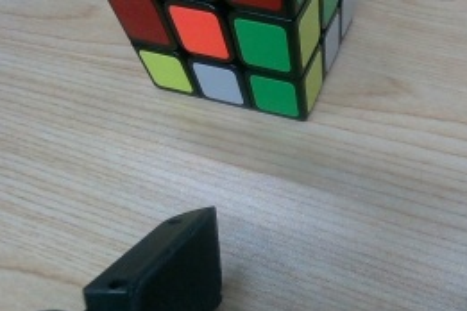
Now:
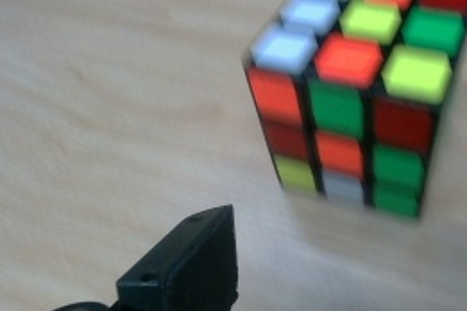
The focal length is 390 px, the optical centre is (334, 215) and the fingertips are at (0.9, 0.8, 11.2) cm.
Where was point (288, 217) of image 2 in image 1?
[166, 125]
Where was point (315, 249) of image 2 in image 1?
[202, 159]
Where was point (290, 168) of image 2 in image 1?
[159, 64]
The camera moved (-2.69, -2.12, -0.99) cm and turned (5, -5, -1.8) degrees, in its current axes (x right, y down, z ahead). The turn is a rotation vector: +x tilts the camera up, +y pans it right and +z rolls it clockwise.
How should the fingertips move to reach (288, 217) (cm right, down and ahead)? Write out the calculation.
In image 1: (166, 125)
Lens distortion: small
Without the rotation = (166, 125) rotated by (-5, 5, 1.8) degrees = (210, 158)
Disparity in x = 210 − 288 = -78 px
Pixels from centre = 210 − 334 = -124 px
Depth = (focal length × move right − pixels from centre × move ahead) ÷ disparity = (390 × (-2.69) − (-124) × (-0.99)) ÷ (-78) = (-1049.1 − 122.76) ÷ (-78) = -1171.86 ÷ (-78) = 15.0 cm
Right of the camera = (x − centre x) × depth ÷ focal length = (288 − 334) × 15.0 ÷ 390 = -1.8 cm
Down from the camera = (y − centre y) × depth ÷ focal length = (217 − 215) × 15.0 ÷ 390 = 0.1 cm
From the fingertips = (right, down, depth) − fingertips = (-1.8, 0.1, 15.0) − (0.9, 0.8, 11.2) = (-2.7, -0.7, 3.8) cm
Would closing now pinch that exact spot? no
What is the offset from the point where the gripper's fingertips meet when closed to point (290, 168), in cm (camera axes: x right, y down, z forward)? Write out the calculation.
In image 1: (159, 64)
Lens distortion: small
Without the rotation = (159, 64) rotated by (-5, 5, 1.8) degrees = (207, 102)
Disparity in x = 207 − 290 = -83 px
Pixels from centre = 207 − 334 = -127 px
Depth = (focal length × move right − pixels from centre × move ahead) ÷ disparity = (390 × (-2.69) − (-127) × (-0.99)) ÷ (-83) = (-1049.1 − 125.73) ÷ (-83) = -1174.83 ÷ (-83) = 14.2 cm
Right of the camera = (x − centre x) × depth ÷ focal length = (290 − 334) × 14.2 ÷ 390 = -1.6 cm
Down from the camera = (y − centre y) × depth ÷ focal length = (168 − 215) × 14.2 ÷ 390 = -1.7 cm
From the fingertips = (right, down, depth) − fingertips = (-1.6, -1.7, 14.2) − (0.9, 0.8, 11.2) = (-2.5, -2.5, 3.0) cm
Would closing now pinch that exact spot? no
